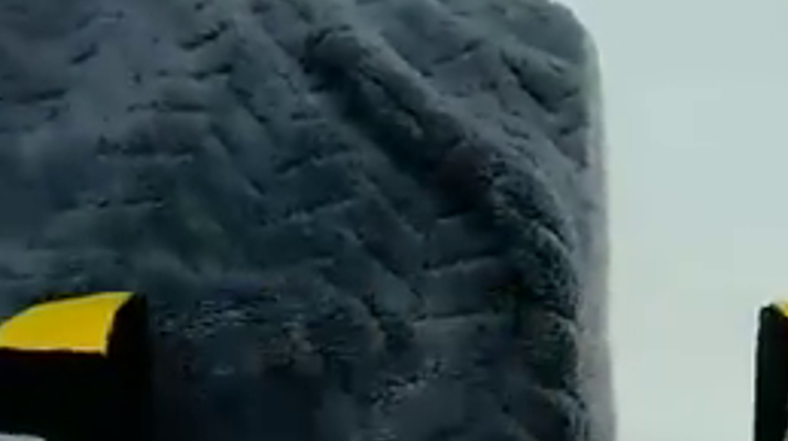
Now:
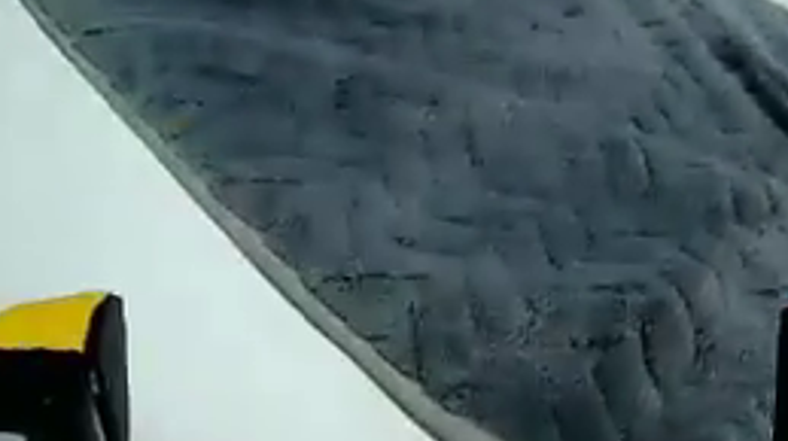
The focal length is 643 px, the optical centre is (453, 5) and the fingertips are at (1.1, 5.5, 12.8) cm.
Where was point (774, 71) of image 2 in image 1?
[388, 76]
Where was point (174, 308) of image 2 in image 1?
out of view
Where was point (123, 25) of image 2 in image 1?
out of view
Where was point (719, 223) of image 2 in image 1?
[303, 401]
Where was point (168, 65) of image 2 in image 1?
out of view
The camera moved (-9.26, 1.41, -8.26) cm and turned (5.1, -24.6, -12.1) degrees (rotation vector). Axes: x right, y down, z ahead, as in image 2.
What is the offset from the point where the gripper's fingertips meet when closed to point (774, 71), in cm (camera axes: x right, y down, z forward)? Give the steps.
Same point in image 1: (388, 76)
Lens distortion: too large to triangulate
Depth by eye ~ 28.0 cm
Right of the camera ~ 15.4 cm
Down from the camera ~ 3.2 cm
Offset = (right, down, depth) - fingertips = (15.4, 3.2, 28.0) - (1.1, 5.5, 12.8) = (14.3, -2.3, 15.2) cm
Between the fingers? no
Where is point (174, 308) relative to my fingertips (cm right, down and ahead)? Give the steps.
Same point in image 1: out of view, so can't triangulate
Depth by eye ~ 14.5 cm
Right of the camera ~ -7.4 cm
Down from the camera ~ 8.0 cm
Offset = (right, down, depth) - fingertips = (-7.4, 8.0, 14.5) - (1.1, 5.5, 12.8) = (-8.5, 2.5, 1.7) cm
Between the fingers? no
